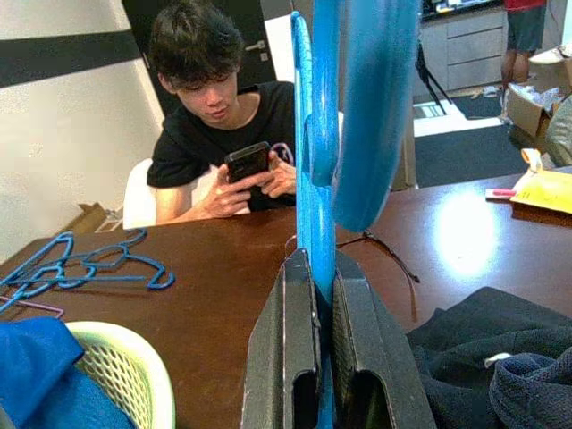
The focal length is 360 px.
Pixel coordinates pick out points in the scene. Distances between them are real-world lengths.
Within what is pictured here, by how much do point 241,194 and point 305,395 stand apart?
574 millimetres

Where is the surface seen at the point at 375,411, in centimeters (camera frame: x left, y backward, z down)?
(-1.7, -6.4, 3.6)

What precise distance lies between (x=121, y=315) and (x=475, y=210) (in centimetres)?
49.6

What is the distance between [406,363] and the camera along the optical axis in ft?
0.222

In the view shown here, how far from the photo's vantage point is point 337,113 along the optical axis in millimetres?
81

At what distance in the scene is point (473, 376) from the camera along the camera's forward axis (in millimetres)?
255

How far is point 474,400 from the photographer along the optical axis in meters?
0.205

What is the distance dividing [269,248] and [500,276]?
0.963 ft

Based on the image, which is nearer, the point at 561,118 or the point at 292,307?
the point at 292,307

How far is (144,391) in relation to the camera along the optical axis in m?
0.277

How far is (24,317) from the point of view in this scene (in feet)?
1.733

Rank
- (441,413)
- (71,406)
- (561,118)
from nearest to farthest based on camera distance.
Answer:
(441,413) → (71,406) → (561,118)

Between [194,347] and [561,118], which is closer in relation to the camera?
[194,347]

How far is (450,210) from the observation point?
0.504 meters

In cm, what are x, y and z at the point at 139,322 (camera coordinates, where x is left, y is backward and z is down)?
(17.6, -45.9, 14.0)

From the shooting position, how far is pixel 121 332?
31.5 cm

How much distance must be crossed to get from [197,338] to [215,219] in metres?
0.288

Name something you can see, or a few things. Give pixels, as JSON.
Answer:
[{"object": "hanger", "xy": [315, 170]}]
